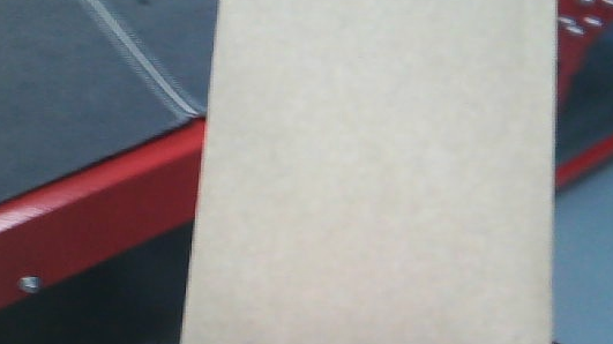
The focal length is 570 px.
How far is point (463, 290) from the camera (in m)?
0.081
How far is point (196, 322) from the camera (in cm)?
8.1
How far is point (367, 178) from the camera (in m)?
0.084
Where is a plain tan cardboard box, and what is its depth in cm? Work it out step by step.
Position in the image: (374, 254)
Edge pixels: (194, 238), (552, 244)
Apparent size = √((552 − 194)² + (244 − 238)²) = 358 px
Physical size ≈ 5.2 cm
Distance from the camera = focal length × physical size / apparent size = 570 × 5.2 / 358 = 8.3 cm
